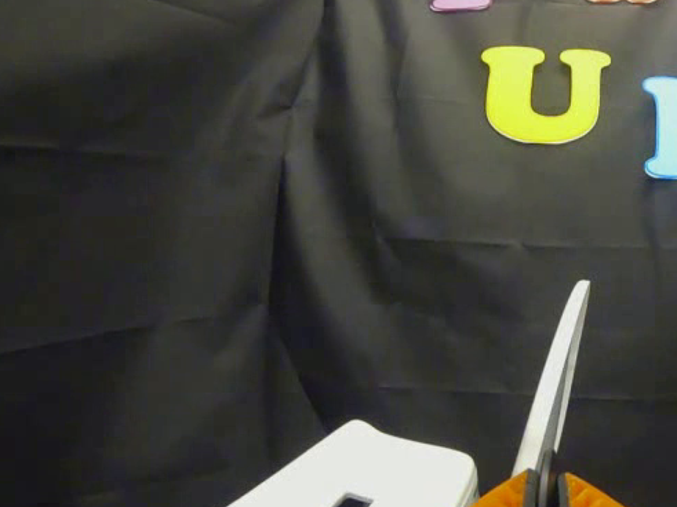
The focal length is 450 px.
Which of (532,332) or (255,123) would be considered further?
(255,123)

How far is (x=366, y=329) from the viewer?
1.128 meters

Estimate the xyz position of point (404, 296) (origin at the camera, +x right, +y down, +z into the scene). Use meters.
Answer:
(0.163, 0.122, 1.106)

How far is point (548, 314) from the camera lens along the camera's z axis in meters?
0.945

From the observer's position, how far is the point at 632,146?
2.933 feet

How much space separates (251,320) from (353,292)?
0.893ft

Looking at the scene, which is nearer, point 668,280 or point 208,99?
point 668,280

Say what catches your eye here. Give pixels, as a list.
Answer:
- white toilet lid (556, 382)

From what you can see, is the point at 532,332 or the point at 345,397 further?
the point at 345,397

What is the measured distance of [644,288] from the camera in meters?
0.846

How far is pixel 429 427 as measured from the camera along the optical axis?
1055 mm

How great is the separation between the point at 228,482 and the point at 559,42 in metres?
1.521

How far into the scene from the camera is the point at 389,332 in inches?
44.18

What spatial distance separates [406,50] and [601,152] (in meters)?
0.651

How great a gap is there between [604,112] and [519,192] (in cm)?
33.1

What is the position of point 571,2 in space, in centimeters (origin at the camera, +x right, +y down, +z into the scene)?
(56.5, -88.6, 102.5)

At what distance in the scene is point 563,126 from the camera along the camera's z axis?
0.977m

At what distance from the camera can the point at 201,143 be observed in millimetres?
1020
